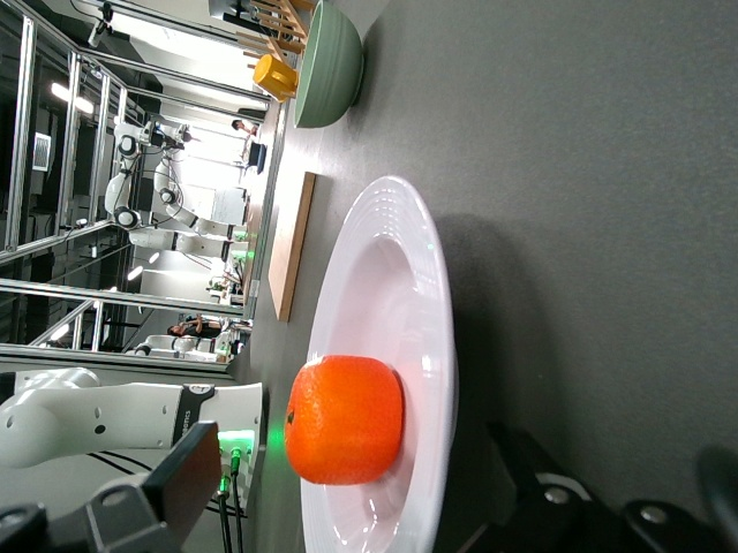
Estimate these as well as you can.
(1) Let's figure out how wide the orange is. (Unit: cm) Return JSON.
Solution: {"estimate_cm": 6.2}
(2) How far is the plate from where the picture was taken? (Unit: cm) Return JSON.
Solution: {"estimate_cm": 22.1}
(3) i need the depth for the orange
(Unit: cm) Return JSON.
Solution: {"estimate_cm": 21.9}
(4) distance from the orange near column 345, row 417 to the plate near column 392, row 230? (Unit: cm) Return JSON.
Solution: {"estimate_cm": 9.5}
